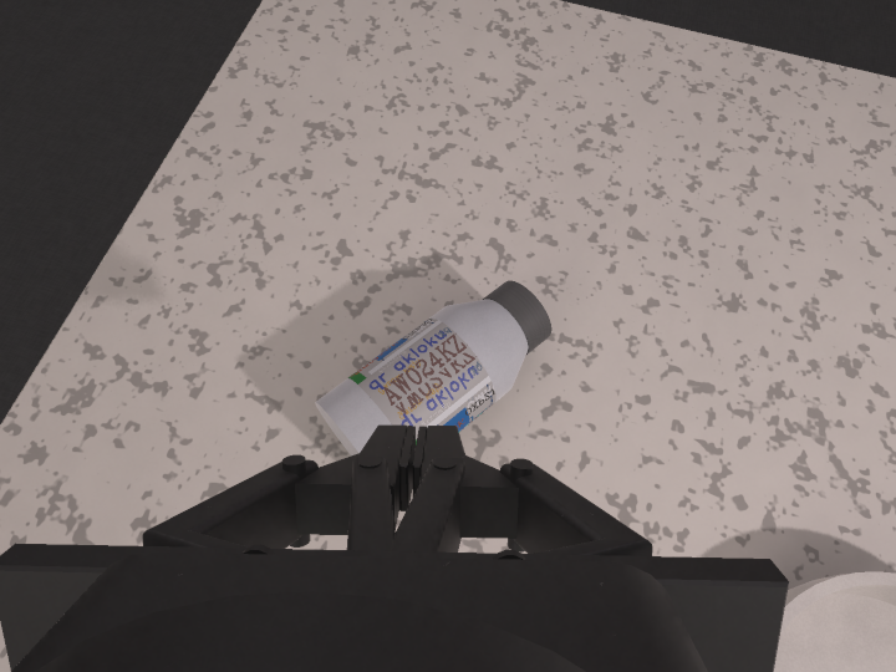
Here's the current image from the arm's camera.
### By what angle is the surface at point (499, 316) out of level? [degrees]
25

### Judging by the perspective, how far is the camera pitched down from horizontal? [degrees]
65

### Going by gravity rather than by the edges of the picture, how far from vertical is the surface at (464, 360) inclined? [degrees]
74

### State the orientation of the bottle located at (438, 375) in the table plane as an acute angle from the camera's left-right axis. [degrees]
41

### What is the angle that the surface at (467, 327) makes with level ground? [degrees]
9

